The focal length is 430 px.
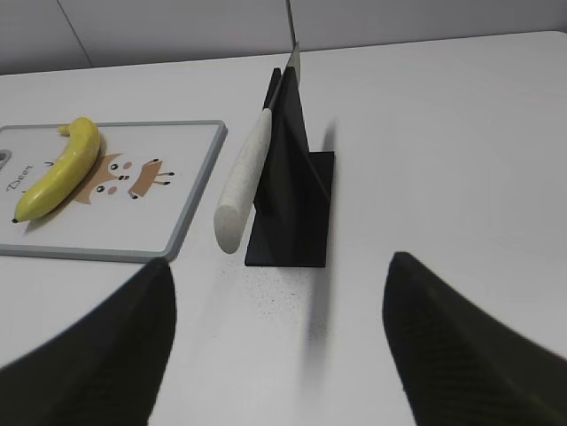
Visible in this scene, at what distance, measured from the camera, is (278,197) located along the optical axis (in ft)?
1.18

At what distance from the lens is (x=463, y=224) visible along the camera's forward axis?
412mm

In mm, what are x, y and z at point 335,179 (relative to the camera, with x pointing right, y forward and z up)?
(55, 482, 18)

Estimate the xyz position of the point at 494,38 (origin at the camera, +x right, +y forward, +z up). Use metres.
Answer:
(0.294, 0.616, 0.221)

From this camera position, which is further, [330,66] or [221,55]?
[221,55]

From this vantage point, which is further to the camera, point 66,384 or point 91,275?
point 91,275

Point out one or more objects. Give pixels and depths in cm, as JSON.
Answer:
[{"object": "knife", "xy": [247, 173], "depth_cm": 29.2}, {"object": "black stand", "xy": [298, 191], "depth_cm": 42.9}]

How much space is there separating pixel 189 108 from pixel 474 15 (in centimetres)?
42.2

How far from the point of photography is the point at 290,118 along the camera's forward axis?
0.40 meters

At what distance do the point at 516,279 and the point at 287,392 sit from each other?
21.0 cm

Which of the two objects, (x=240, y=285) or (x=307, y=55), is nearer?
(x=240, y=285)

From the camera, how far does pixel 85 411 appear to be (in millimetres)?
69

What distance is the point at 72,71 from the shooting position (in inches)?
30.21

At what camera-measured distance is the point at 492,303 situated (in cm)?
35.6

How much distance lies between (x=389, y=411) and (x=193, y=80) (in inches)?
21.19

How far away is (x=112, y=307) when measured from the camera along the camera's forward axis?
9.0 centimetres

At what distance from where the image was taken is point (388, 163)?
485mm

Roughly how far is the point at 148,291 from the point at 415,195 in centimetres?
38.5
